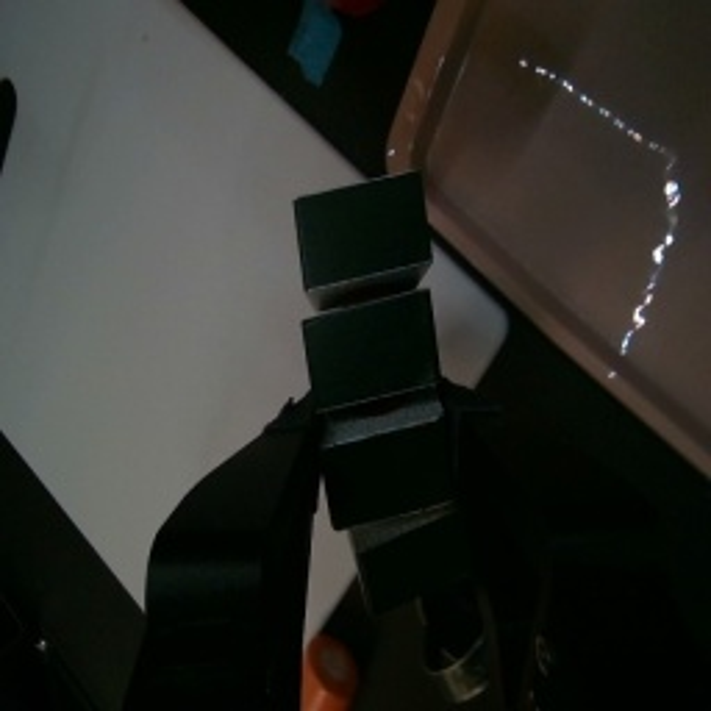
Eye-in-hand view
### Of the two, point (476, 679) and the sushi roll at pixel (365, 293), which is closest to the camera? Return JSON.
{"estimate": "sushi roll at pixel (365, 293)"}

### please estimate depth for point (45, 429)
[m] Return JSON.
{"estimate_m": 0.329}

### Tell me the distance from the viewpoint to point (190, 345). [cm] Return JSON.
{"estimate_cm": 27.9}

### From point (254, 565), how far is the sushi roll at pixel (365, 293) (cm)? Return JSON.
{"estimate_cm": 6.6}

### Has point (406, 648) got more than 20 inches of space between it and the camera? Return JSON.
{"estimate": false}

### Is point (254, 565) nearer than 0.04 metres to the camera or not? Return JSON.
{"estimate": false}

